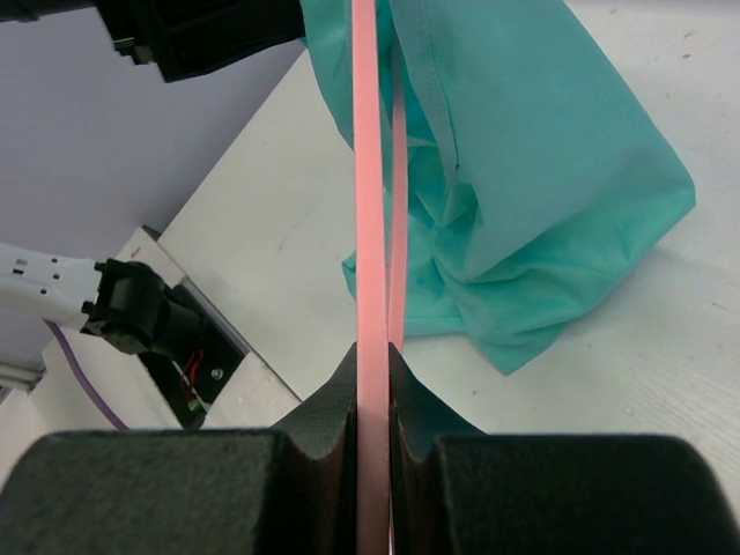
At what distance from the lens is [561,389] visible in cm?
36.2

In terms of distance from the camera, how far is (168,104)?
71.5cm

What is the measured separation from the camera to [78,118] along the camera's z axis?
645 mm

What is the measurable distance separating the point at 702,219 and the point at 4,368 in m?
0.925

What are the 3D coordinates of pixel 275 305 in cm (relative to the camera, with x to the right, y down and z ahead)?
(-12.6, 2.6, 55.4)

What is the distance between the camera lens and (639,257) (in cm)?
33.3

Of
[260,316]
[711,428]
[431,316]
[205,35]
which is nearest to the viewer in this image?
[205,35]

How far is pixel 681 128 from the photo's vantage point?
402mm

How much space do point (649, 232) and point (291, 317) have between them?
37.0cm

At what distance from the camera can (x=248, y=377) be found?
0.517 m

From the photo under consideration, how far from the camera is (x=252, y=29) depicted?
227mm

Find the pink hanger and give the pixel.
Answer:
[368,231]

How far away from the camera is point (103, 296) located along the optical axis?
1.519 ft

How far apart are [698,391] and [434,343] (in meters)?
0.209

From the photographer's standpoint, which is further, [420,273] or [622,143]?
[420,273]

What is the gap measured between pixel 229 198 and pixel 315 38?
20.38 inches

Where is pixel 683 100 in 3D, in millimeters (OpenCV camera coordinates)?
(279, -169, 411)

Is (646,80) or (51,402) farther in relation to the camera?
(51,402)
